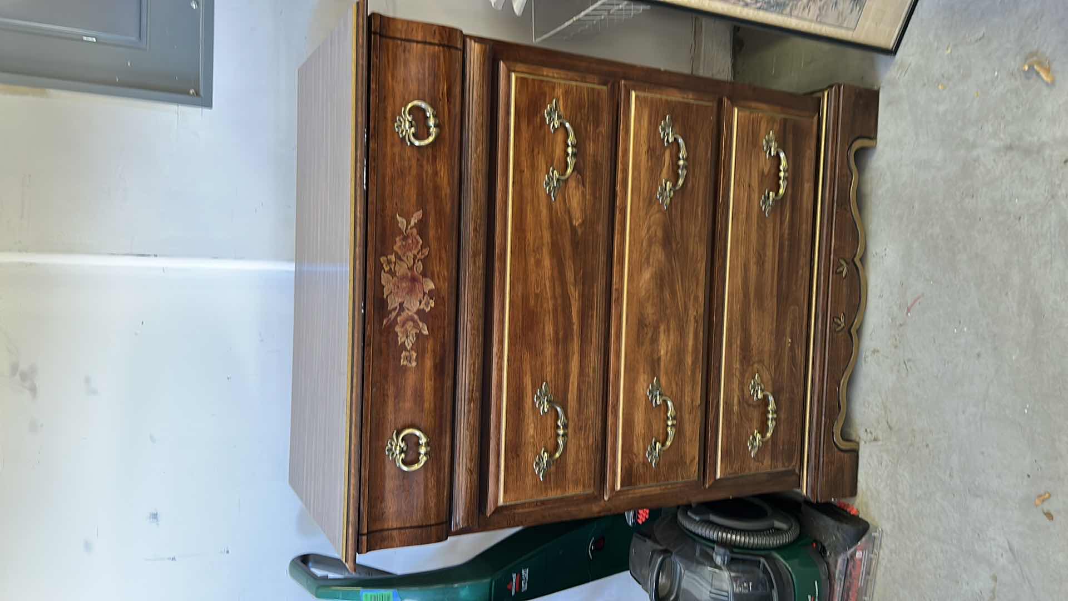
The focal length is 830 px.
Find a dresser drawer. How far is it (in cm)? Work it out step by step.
Position in the image: (411, 287)
Edges: (403, 23), (403, 540)
Size in the image = 540 - 23 = 517 px
True size ≈ 76.4 cm
Distance = focal length × true size / size in the image = 830 × 76.4 / 517 = 122.7 cm
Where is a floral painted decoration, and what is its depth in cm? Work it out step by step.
Position in the image: (407, 286)
Edges: (407, 220), (407, 366)
Size in the image = 366 - 220 = 146 px
True size ≈ 21.5 cm
Distance = focal length × true size / size in the image = 830 × 21.5 / 146 = 122.2 cm
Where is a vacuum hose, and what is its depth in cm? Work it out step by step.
Position in the image: (741, 535)
Edges: (678, 524), (797, 537)
Size in the image = √((797 - 678)² + (537 - 524)²) = 120 px
True size ≈ 21.9 cm
Distance = focal length × true size / size in the image = 830 × 21.9 / 120 = 151.5 cm
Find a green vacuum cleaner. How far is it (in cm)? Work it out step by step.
Position in the image: (648, 553)
Edges: (293, 579), (875, 545)
Size in the image = √((875 - 293)² + (579 - 545)²) = 583 px
True size ≈ 108.7 cm
Distance = focal length × true size / size in the image = 830 × 108.7 / 583 = 154.8 cm
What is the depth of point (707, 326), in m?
1.471
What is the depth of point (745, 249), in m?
1.490
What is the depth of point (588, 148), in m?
1.343
